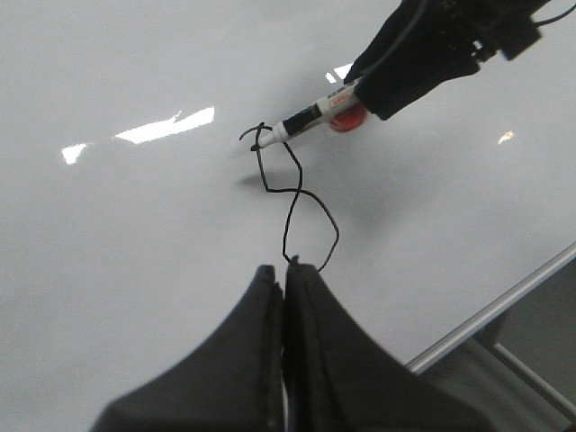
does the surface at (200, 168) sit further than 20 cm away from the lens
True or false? True.
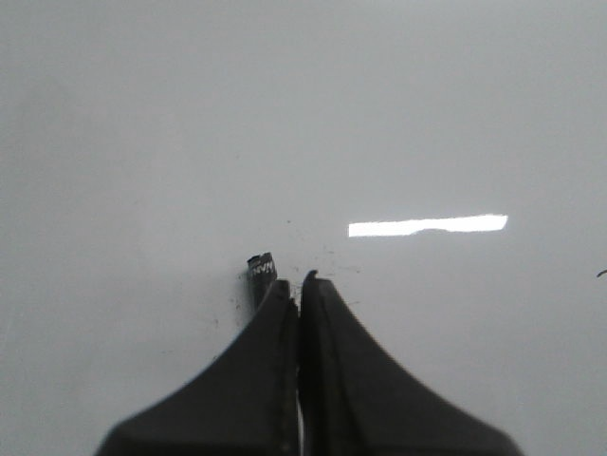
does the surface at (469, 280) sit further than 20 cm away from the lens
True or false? True.
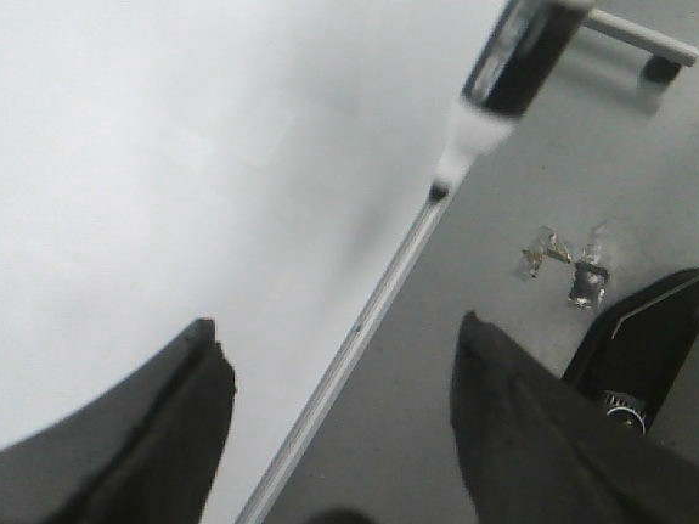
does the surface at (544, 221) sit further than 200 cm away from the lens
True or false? False.
